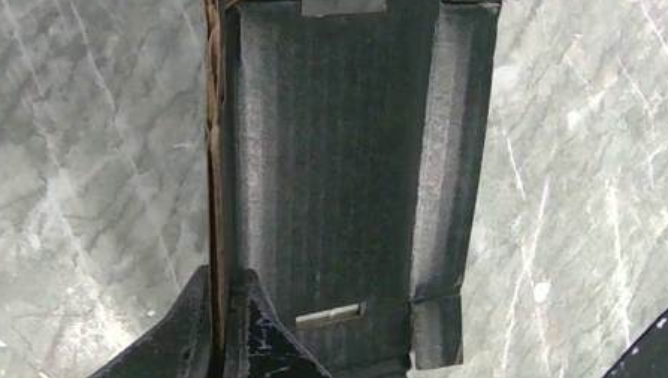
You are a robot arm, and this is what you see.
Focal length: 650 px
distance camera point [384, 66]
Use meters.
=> About 0.23m.
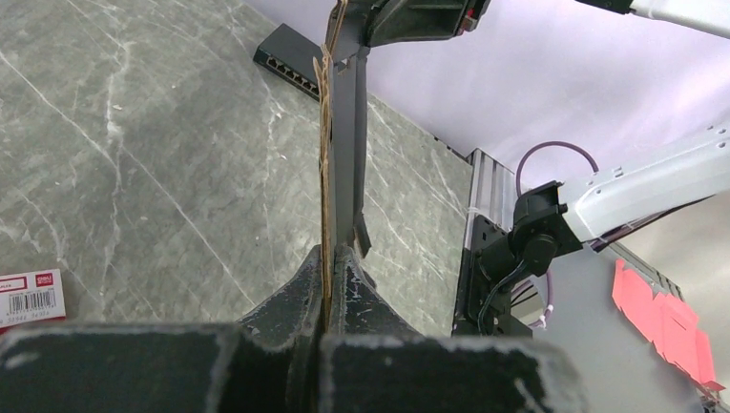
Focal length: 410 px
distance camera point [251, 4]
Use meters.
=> About 0.73m.
